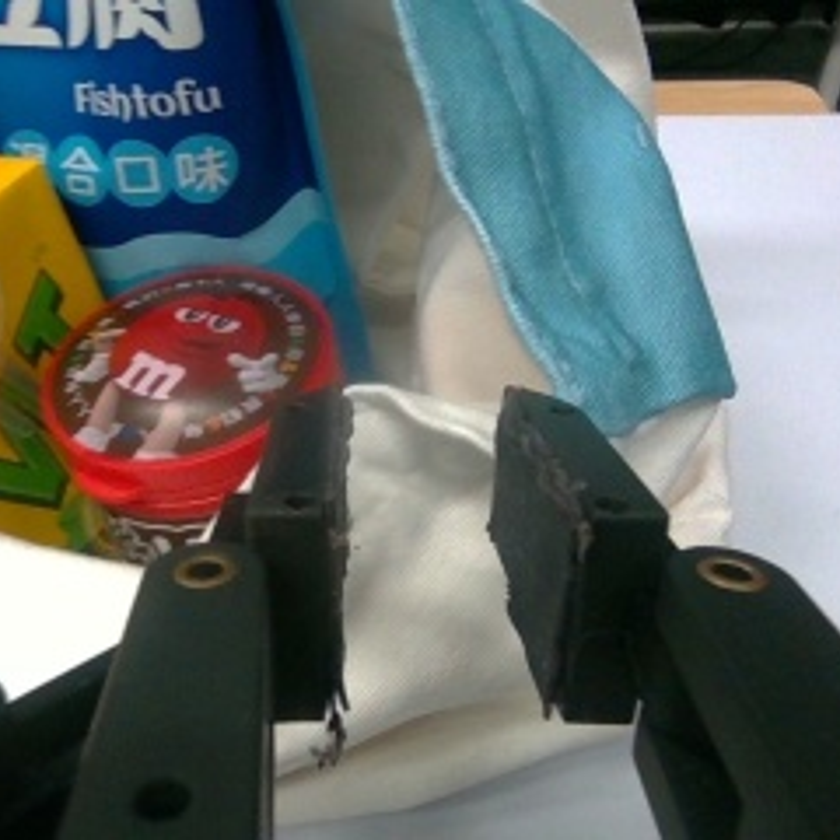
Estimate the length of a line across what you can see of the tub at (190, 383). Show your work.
Physical size ≈ 6.5 cm
Edge pixels: (84, 491), (277, 278)
Apparent size = √((277 - 84)² + (491 - 278)²) = 287 px
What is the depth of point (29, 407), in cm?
17.4
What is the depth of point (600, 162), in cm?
15.2
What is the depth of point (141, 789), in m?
0.049
